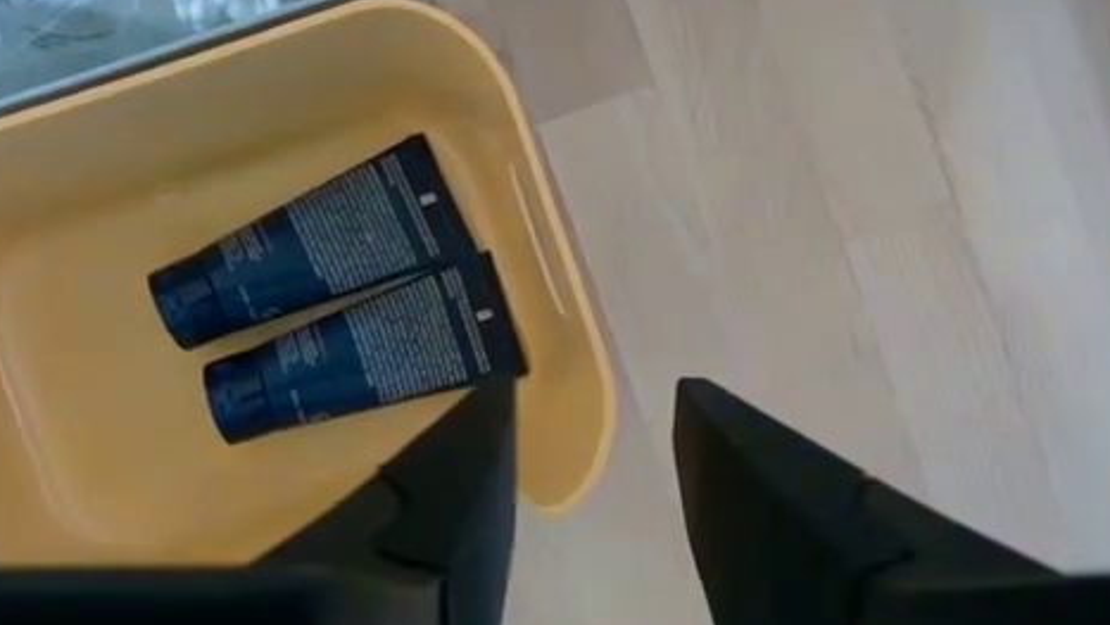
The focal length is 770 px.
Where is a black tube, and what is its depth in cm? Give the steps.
Pixel: (369, 229)
Edges: (166, 325), (449, 193)
Apparent size = √((449 - 166)² + (325 - 193)²) = 312 px
Real size ≈ 10.1 cm
Depth = focal length × real size / apparent size = 770 × 10.1 / 312 = 24.9 cm
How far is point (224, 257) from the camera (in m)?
0.246
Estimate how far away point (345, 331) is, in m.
0.254
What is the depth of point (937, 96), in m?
0.290
